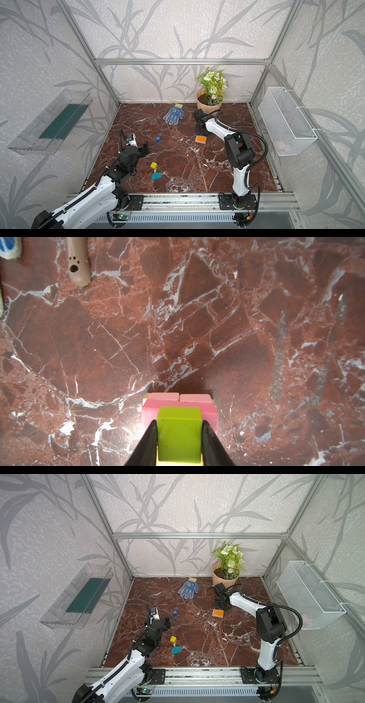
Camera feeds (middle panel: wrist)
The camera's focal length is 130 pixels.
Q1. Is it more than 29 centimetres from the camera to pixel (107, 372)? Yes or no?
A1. No

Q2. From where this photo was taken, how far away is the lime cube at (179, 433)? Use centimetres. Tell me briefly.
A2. The distance from the camera to the lime cube at (179, 433) is 8.5 centimetres.

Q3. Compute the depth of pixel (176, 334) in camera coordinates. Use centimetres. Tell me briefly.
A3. The distance between the lens and pixel (176, 334) is 13.7 centimetres.

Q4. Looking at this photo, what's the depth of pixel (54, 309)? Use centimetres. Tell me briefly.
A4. Pixel (54, 309) is at a depth of 14.3 centimetres.

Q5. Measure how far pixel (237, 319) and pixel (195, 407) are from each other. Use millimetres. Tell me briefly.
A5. A string stretched from pixel (237, 319) to pixel (195, 407) would measure 93 millimetres.

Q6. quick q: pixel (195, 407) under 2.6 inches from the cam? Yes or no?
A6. No

